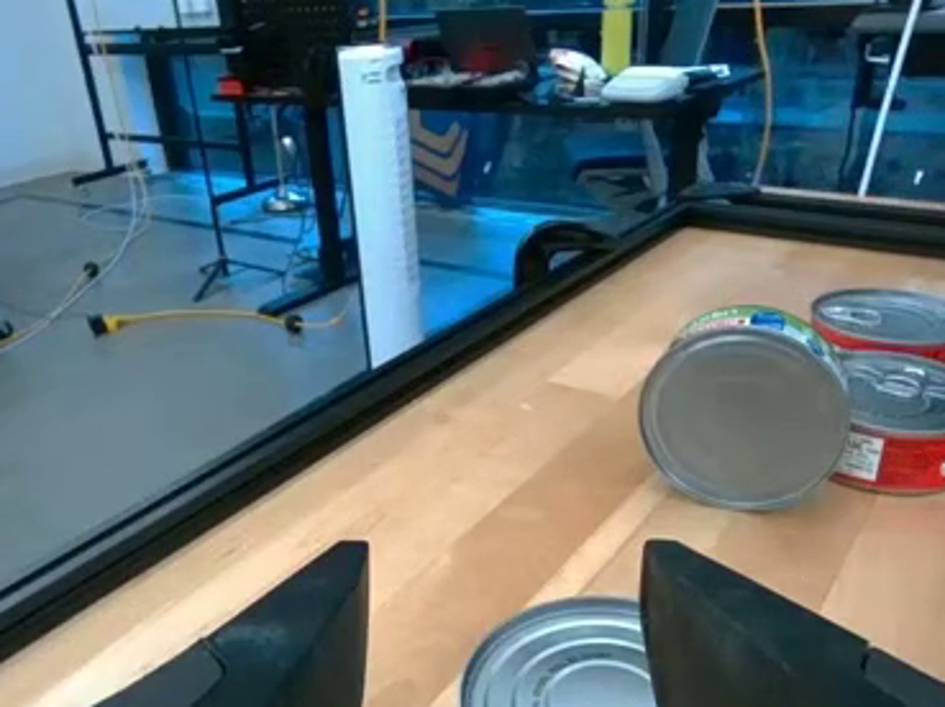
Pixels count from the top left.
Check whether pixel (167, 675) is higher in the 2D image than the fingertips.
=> No.
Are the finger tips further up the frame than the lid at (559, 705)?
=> Yes.
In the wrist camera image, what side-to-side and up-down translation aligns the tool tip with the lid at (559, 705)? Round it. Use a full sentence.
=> Centering the claw on the lid at (559, 705) means moving it 2 cm right and 10 cm down.
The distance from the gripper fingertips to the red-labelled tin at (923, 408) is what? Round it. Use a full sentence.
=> The gap between the jaw tips and the red-labelled tin at (923, 408) is about 34 cm.
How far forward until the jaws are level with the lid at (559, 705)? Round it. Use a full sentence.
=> The forward offset of the lid at (559, 705) from the gripper's fingertips along the approach axis is 10 cm.
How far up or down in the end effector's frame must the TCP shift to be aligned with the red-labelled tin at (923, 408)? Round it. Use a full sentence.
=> The up/down move of the end effector in its own frame that lines it up with the red-labelled tin at (923, 408) is 6 cm down.
